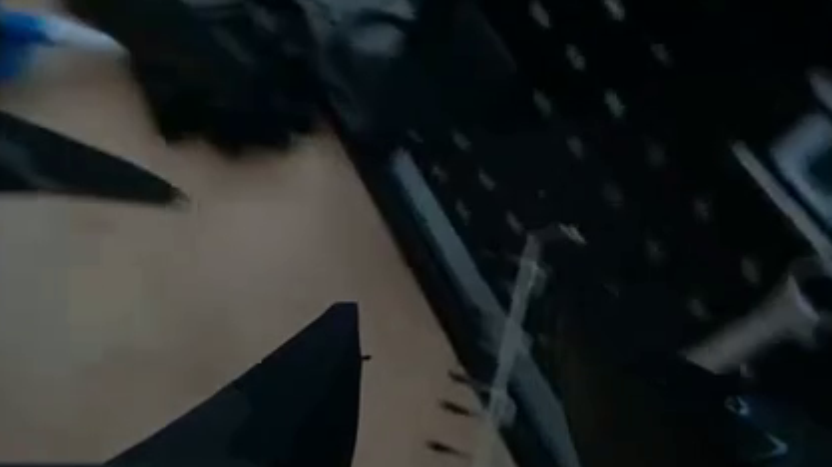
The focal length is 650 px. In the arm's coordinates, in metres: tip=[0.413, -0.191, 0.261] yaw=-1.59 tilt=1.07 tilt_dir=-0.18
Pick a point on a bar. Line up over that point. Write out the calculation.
Bar: at (499, 374)
Spot straight below the gripper: below the picture
Offset right in the picture ≈ 0.130 m
Offset up in the picture ≈ 0.122 m
Picture right, in the arm's axes = (cos(yaw), sin(yaw)) = (cos(-1.59), sin(-1.59)) = (-0.019, -1.000)
Picture up, in the arm's axes = (-sin(yaw), cos(yaw)) = (1.000, -0.019)
Move = offset right × picture right + offset up × picture up = 0.130 × (-0.019, -1.000) + 0.122 × (1.000, -0.019) = (0.120, -0.132) m
Goal = tip + move = (0.413, -0.191) + (0.120, -0.132) = (0.533, -0.323) m
Distance to move = √(0.120² + (-0.132)²) = 0.178 m
Lined up to begin with (within 0.02 m)? 0.178 ≥ 0.02, so no
